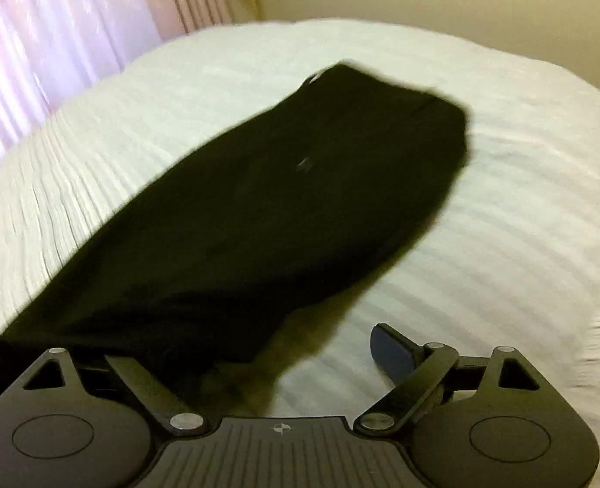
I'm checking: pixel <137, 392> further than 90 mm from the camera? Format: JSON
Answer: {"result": false}
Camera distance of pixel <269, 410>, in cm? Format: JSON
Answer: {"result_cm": 15.2}
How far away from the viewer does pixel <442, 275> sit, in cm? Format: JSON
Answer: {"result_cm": 18.9}
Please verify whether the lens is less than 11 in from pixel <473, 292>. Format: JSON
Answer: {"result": true}
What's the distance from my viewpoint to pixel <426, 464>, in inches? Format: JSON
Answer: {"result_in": 1.8}
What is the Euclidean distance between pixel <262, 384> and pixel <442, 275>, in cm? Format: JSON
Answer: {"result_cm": 12.5}
